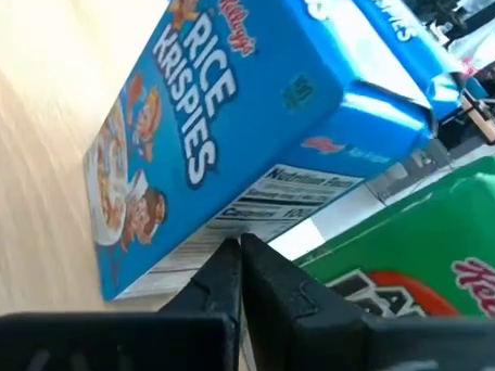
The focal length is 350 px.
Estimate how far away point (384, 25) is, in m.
0.122
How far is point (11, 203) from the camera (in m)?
0.142
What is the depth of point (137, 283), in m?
0.126
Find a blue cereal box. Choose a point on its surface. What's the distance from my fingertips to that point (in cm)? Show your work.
Where the fingertips would meet: pixel (245, 245), depth ≈ 10.9 cm
Blue cereal box: pixel (270, 110), depth ≈ 7.7 cm
Ahead = object depth − fingertip depth = 7.7 − 10.9 = -3.2 cm
Right of the fingertips ≈ 0.2 cm
Down from the fingertips ≈ -3.5 cm
Straight-line distance = √(ahead² + right² + down²) = √((-3.2)² + 0.2² + (-3.5)²) = 4.7 cm
